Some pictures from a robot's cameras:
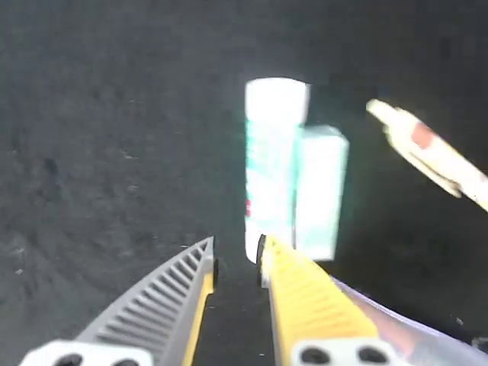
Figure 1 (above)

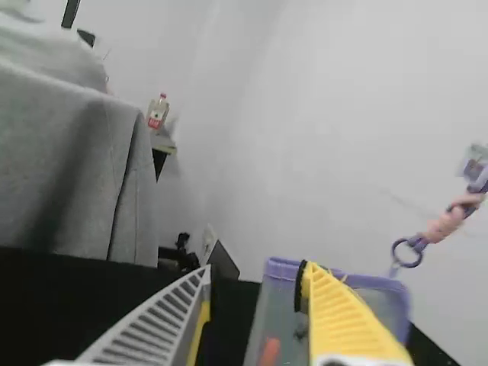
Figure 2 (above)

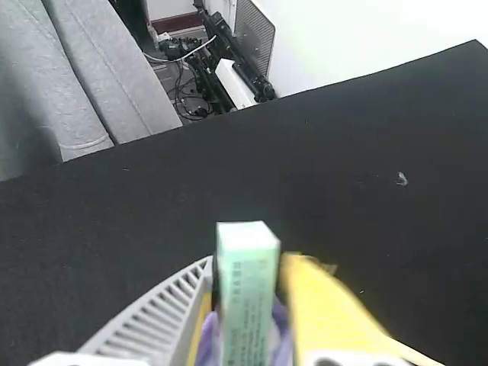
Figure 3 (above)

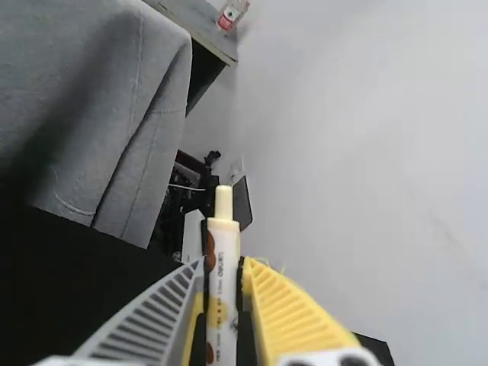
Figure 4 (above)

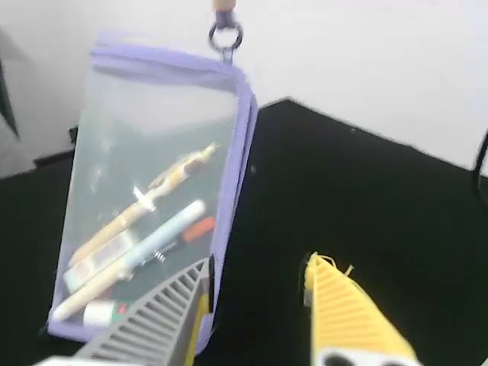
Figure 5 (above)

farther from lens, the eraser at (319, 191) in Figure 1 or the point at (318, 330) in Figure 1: eraser at (319, 191) in Figure 1
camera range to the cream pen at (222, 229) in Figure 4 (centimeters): 12
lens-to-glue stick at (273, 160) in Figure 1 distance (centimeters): 14
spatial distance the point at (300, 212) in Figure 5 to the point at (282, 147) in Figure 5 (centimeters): 16
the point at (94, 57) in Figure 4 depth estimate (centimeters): 45
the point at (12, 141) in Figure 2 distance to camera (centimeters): 53
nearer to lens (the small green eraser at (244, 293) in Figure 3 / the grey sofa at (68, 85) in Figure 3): small green eraser
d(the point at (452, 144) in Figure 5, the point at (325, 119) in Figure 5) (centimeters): 22
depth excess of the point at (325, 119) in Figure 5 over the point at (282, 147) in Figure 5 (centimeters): 11
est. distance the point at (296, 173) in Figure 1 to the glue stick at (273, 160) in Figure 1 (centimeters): 1
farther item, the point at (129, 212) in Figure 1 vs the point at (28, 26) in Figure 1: point at (129, 212) in Figure 1
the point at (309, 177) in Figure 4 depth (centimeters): 117
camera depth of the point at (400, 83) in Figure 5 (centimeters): 62
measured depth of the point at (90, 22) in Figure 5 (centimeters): 139
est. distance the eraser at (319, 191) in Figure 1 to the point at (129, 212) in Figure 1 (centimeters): 9
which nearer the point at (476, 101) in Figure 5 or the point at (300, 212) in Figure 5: point at (300, 212) in Figure 5
